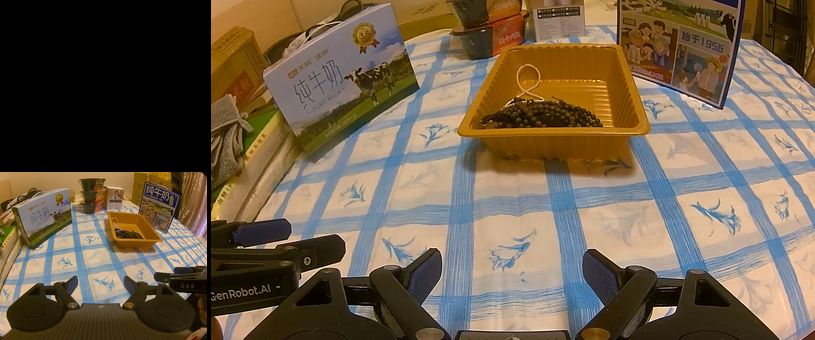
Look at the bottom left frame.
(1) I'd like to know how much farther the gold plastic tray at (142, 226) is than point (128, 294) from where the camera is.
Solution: Around 23cm
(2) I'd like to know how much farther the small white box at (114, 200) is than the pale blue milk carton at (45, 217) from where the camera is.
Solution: Around 31cm
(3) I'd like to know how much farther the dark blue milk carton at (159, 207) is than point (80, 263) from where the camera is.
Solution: Around 13cm
